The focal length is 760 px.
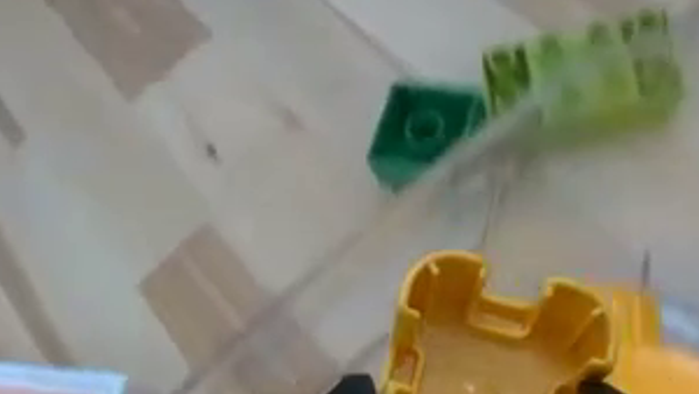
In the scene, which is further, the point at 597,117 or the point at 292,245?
the point at 292,245

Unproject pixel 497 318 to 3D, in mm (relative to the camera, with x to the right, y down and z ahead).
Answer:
(23, 19, 114)

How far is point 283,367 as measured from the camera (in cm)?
25.9

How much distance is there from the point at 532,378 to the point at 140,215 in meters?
0.229

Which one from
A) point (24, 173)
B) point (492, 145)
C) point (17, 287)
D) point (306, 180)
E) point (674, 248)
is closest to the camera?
point (674, 248)

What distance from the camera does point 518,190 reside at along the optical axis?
0.260 metres

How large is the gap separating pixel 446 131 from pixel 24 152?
0.197 metres

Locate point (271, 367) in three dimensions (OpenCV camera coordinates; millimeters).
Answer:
(-27, 59, 260)

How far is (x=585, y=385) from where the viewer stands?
98 millimetres

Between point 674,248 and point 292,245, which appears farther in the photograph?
point 292,245

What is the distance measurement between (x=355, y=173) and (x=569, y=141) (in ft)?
0.258

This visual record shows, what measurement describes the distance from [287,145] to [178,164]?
0.156 feet

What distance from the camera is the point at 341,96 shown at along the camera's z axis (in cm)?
30.3

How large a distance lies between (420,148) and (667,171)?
8.2 centimetres

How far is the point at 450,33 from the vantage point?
0.299m

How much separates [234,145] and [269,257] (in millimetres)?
54

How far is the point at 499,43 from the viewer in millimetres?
290

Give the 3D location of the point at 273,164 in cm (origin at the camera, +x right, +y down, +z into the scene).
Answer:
(-2.9, -1.2, 29.9)

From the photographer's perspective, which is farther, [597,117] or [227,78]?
[227,78]

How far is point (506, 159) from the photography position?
267 millimetres

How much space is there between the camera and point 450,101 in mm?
257

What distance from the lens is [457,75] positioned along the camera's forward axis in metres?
0.290

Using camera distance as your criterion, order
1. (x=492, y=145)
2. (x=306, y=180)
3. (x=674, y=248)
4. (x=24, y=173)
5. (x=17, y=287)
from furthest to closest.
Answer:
1. (x=24, y=173)
2. (x=17, y=287)
3. (x=306, y=180)
4. (x=492, y=145)
5. (x=674, y=248)
